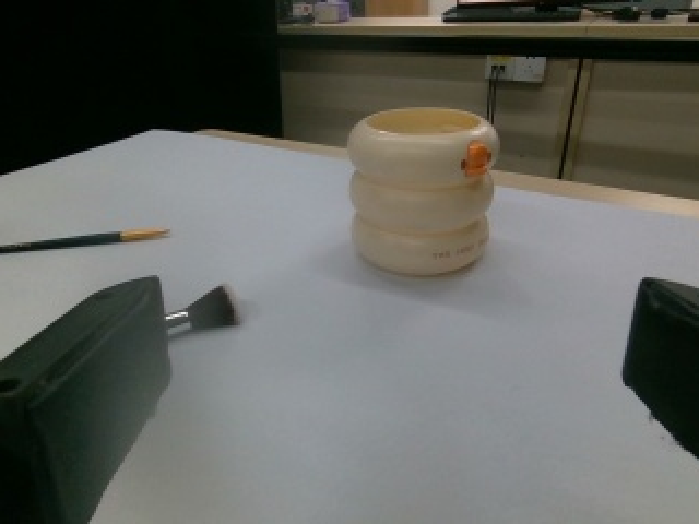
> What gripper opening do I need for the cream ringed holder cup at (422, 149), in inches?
~3.8 in
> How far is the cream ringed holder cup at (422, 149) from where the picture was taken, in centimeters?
~28.7 cm
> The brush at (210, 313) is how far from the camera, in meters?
~0.288 m
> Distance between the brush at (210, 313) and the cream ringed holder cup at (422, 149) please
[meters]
~0.162 m
